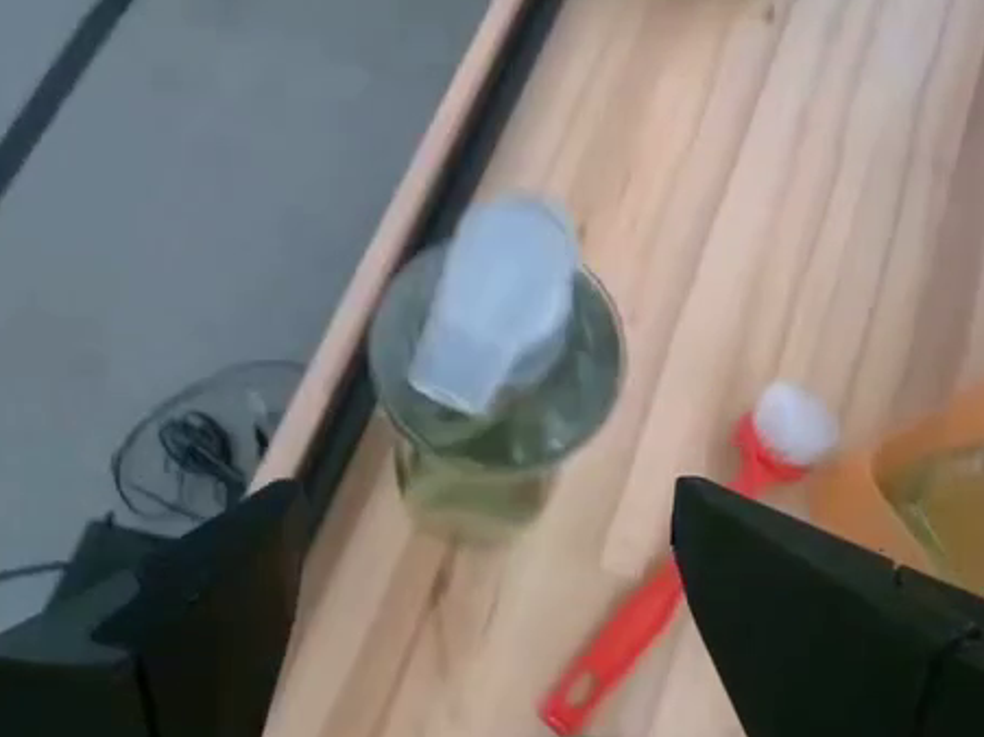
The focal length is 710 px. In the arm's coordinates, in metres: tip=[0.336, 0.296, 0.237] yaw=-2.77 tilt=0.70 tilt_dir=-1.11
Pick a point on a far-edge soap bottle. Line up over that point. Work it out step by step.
Far-edge soap bottle: pixel (496, 365)
Where the gripper would land: (491, 607)
Error right in the image ≈ 0.001 m
Error up in the image ≈ 0.034 m
Image right, in the arm's axes = (cos(yaw), sin(yaw)) = (cos(-2.77), sin(-2.77)) = (-0.932, -0.363)
Image up, in the arm's axes = (-sin(yaw), cos(yaw)) = (0.363, -0.932)
Move = error right × image right + error up × image up = 0.001 × (-0.932, -0.363) + 0.034 × (0.363, -0.932) = (0.011, -0.032) m
Target = tip + move = (0.336, 0.296) + (0.011, -0.032) = (0.347, 0.264) m
Length of the move = √(0.011² + (-0.032)²) = 0.034 m
Already lined up (within 0.02 m)? 0.034 ≥ 0.02, so no
